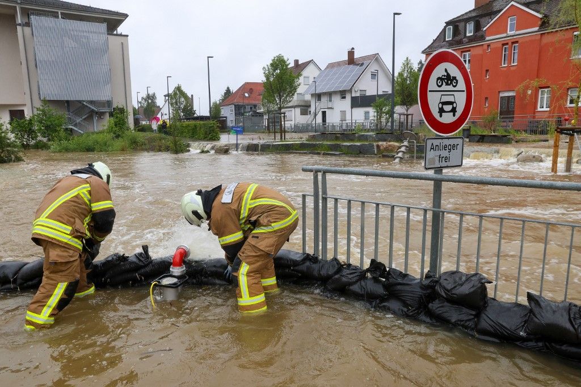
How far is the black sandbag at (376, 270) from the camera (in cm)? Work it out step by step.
Endpoints: (368, 266), (387, 274)
Actual size ≈ 17.7 cm
Size in pixels = √((387 − 368)² + (274 − 266)²) = 21 px
Focal length ≈ 430 px
Distance = focal length × actual size ÷ size in pixels = 430 × 17.7 ÷ 21 = 362.4 cm
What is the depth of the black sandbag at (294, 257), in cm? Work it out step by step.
Endpoints: (276, 255), (305, 260)
Actual size ≈ 30.2 cm
Size in pixels = √((305 − 276)² + (260 − 255)²) = 29 px
Distance = focal length × actual size ÷ size in pixels = 430 × 30.2 ÷ 29 = 447.8 cm
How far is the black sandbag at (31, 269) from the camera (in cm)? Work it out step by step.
Endpoints: (16, 277), (43, 266)
Actual size ≈ 29.4 cm
Size in pixels = √((43 − 16)² + (277 − 266)²) = 29 px
Distance = focal length × actual size ÷ size in pixels = 430 × 29.4 ÷ 29 = 435.9 cm
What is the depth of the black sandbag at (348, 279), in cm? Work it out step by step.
Endpoints: (326, 289), (359, 267)
Actual size ≈ 36.7 cm
Size in pixels = √((359 − 326)² + (289 − 267)²) = 40 px
Distance = focal length × actual size ÷ size in pixels = 430 × 36.7 ÷ 40 = 394.5 cm
